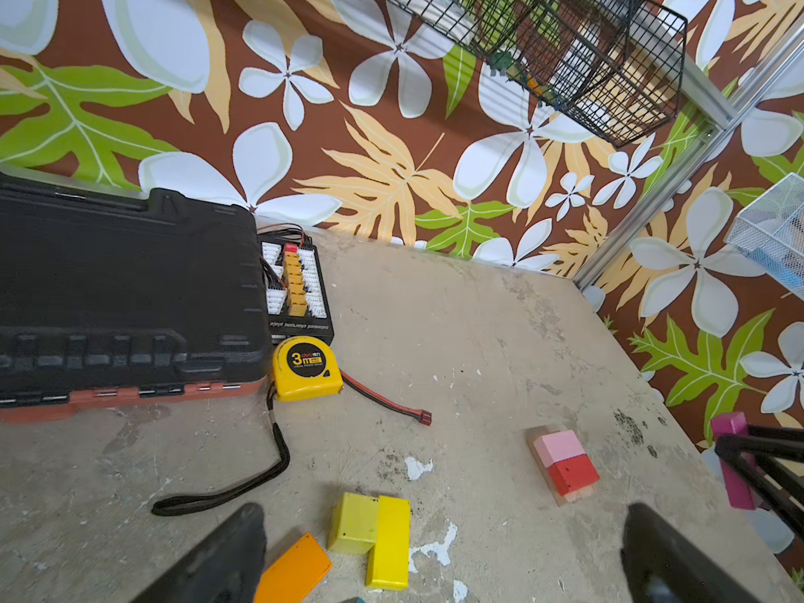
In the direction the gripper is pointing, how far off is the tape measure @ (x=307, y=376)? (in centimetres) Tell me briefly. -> 20.9 cm forward.
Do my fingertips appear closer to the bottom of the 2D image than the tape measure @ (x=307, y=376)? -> Yes.
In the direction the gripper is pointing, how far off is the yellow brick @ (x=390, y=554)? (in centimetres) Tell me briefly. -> 11.0 cm forward.
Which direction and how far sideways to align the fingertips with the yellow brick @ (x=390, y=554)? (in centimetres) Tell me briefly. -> Something like 3.8 cm to the left.
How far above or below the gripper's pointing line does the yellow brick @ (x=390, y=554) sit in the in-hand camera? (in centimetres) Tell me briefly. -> Around 18.4 cm down, I think.
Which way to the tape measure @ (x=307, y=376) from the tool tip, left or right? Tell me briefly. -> Looks like left.
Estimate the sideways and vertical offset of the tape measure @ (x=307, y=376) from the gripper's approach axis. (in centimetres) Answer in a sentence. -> Go 11.8 cm to the left and 10.0 cm down.
